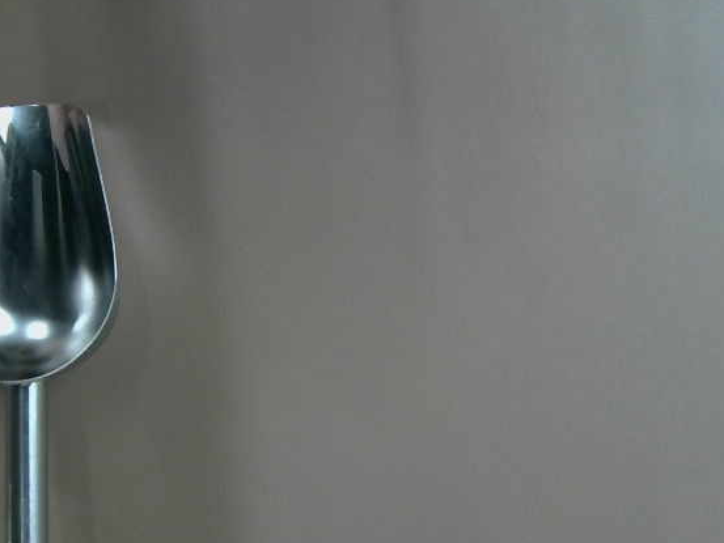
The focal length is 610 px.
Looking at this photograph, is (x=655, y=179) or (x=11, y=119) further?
(x=655, y=179)

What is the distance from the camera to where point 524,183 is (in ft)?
1.12

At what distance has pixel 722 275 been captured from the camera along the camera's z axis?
349mm

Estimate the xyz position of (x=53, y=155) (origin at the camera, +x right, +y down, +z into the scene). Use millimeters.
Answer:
(-164, -62, 320)

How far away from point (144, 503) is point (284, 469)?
0.08 metres

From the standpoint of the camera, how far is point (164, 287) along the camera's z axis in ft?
1.11

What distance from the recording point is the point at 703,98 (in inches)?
13.50

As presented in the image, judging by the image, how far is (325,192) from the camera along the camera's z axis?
0.34 m

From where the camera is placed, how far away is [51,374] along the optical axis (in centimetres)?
29.4

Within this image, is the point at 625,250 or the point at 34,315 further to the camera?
the point at 625,250

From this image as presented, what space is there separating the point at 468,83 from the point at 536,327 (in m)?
0.14

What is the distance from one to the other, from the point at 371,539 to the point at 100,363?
185 mm

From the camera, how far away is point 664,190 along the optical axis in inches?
13.58

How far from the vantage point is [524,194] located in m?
0.34

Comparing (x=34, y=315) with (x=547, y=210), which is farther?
(x=547, y=210)

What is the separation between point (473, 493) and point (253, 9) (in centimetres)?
30.0

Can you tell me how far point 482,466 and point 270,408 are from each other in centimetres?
12.6

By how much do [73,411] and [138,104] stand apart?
176 mm

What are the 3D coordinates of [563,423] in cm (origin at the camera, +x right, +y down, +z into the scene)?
(11.6, 8.8, 35.0)

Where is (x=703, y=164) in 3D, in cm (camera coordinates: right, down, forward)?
(19.4, -6.1, 34.5)

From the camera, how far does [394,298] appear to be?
34.3cm
